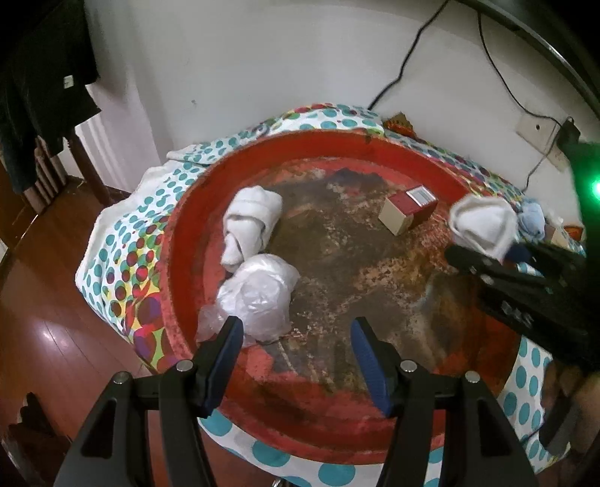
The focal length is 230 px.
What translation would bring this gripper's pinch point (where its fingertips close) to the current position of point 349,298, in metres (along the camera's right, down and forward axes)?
(0.041, -0.004, 0.042)

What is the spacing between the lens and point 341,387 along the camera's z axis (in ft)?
0.44

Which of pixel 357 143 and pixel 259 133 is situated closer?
pixel 357 143

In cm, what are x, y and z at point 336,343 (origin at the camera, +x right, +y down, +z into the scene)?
(2.8, 5.9, 15.2)

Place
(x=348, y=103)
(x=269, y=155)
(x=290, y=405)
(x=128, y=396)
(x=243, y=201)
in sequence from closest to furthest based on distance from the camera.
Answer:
1. (x=128, y=396)
2. (x=290, y=405)
3. (x=243, y=201)
4. (x=269, y=155)
5. (x=348, y=103)

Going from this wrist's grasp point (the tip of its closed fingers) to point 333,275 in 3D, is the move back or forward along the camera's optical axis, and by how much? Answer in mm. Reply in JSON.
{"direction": "forward", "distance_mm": 52}

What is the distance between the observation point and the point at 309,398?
0.13 m

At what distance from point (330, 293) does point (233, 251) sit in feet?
0.26

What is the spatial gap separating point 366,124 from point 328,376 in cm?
35.2

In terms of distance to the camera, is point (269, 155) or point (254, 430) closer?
point (254, 430)

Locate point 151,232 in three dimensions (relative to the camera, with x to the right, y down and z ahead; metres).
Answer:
(-0.238, -0.044, 0.324)

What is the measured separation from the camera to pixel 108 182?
39.73 inches

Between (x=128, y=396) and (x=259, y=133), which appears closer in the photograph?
(x=128, y=396)

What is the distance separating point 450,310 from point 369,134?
0.23 m

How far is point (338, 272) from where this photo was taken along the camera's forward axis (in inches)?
7.27

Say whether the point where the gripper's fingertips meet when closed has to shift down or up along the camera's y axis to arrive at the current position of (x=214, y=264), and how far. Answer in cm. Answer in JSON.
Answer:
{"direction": "up", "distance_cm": 3.0}

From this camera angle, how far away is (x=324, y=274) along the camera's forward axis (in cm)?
18.4

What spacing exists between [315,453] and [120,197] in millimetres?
1432

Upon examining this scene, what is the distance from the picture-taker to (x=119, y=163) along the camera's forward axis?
815 millimetres

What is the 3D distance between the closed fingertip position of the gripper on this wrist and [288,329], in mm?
20

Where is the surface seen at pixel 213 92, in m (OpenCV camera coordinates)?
(-0.201, -0.407, 0.431)

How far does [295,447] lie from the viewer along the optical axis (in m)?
0.08

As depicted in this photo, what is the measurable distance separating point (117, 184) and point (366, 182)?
1386 mm

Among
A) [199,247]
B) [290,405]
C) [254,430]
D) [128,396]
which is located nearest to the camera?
[128,396]

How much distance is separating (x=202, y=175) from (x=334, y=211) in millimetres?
134

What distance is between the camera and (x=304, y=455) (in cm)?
8.1

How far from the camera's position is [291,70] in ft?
1.13
